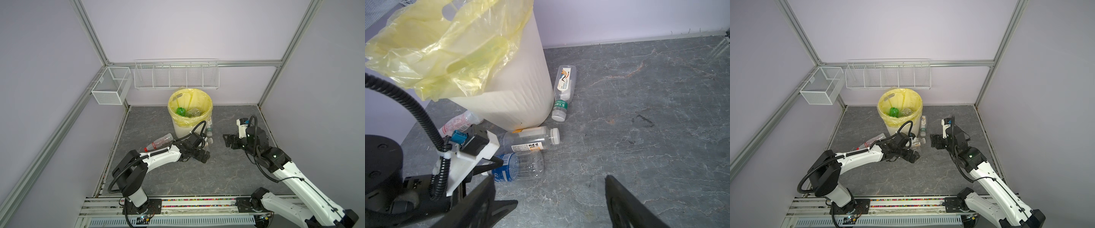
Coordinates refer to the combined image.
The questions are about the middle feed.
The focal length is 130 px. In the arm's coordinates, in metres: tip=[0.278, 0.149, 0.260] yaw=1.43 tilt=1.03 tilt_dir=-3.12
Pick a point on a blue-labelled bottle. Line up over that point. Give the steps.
Blue-labelled bottle: pixel (521, 167)
Going straight down, the gripper lands at: (576, 189)
Offset right in the image ~ -0.126 m
Offset up in the image ~ 0.043 m
Image right, in the arm's axes = (cos(yaw), sin(yaw)) = (cos(1.43), sin(1.43)) = (0.140, 0.990)
Image up, in the arm's axes = (-sin(yaw), cos(yaw)) = (-0.990, 0.140)
Move = offset right * image right + offset up * image up = -0.126 * (0.140, 0.990) + 0.043 * (-0.990, 0.140) = (-0.060, -0.119) m
Target = tip + move = (0.278, 0.149) + (-0.060, -0.119) = (0.218, 0.030) m
Distance to move = sqrt((-0.060)**2 + (-0.119)**2) = 0.133 m
Lined up already (within 0.02 m)? 0.133 >= 0.02, so no
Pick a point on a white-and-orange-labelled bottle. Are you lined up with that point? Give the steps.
White-and-orange-labelled bottle: pixel (531, 139)
Going straight down, the gripper lands at: (576, 189)
Offset right in the image ~ -0.098 m
Offset up in the image ~ 0.103 m
Image right, in the arm's axes = (cos(yaw), sin(yaw)) = (cos(1.43), sin(1.43)) = (0.140, 0.990)
Image up, in the arm's axes = (-sin(yaw), cos(yaw)) = (-0.990, 0.140)
Move = offset right * image right + offset up * image up = -0.098 * (0.140, 0.990) + 0.103 * (-0.990, 0.140) = (-0.116, -0.083) m
Target = tip + move = (0.278, 0.149) + (-0.116, -0.083) = (0.162, 0.066) m
Distance to move = sqrt((-0.116)**2 + (-0.083)**2) = 0.143 m
Lined up (within 0.02 m)? 0.143 >= 0.02, so no
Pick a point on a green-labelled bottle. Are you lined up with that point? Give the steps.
Green-labelled bottle: pixel (562, 92)
Going straight down, the gripper lands at: (576, 189)
Offset right in the image ~ -0.010 m
Offset up in the image ~ 0.227 m
Image right, in the arm's axes = (cos(yaw), sin(yaw)) = (cos(1.43), sin(1.43)) = (0.140, 0.990)
Image up, in the arm's axes = (-sin(yaw), cos(yaw)) = (-0.990, 0.140)
Move = offset right * image right + offset up * image up = -0.010 * (0.140, 0.990) + 0.227 * (-0.990, 0.140) = (-0.226, 0.022) m
Target = tip + move = (0.278, 0.149) + (-0.226, 0.022) = (0.052, 0.171) m
Distance to move = sqrt((-0.226)**2 + 0.022**2) = 0.227 m
Lined up (within 0.02 m)? 0.227 >= 0.02, so no
